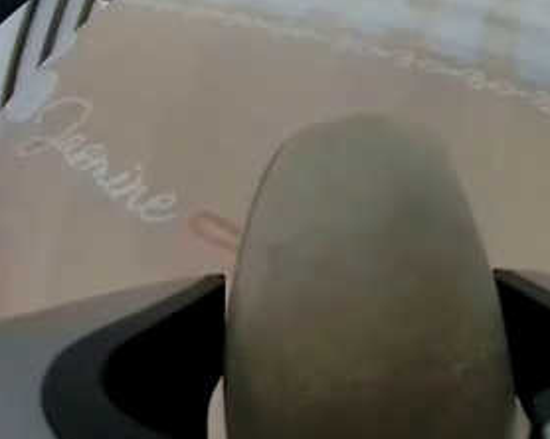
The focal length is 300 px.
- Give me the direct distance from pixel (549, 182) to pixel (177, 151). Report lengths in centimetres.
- Around 22.4 centimetres, point to point.
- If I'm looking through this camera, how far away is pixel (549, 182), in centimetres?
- Its depth is about 12.1 centimetres.
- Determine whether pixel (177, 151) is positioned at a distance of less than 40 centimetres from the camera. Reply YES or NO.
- YES
